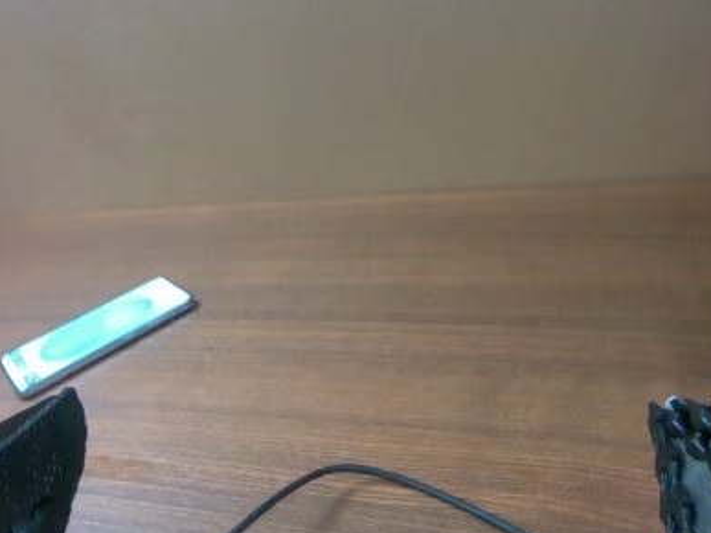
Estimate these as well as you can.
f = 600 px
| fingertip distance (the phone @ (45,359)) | 44.9 cm |
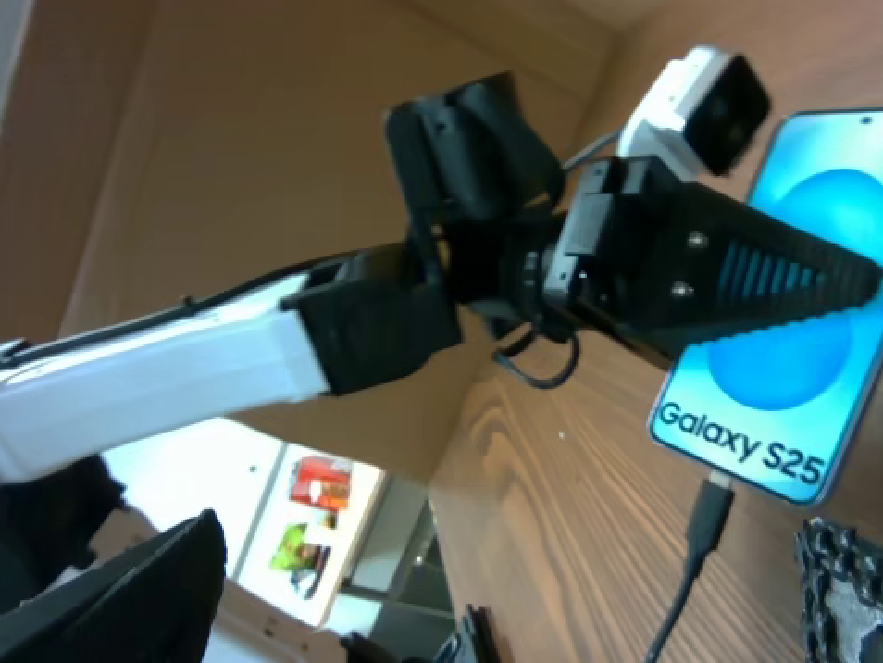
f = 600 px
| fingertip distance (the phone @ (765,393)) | 14.5 cm |
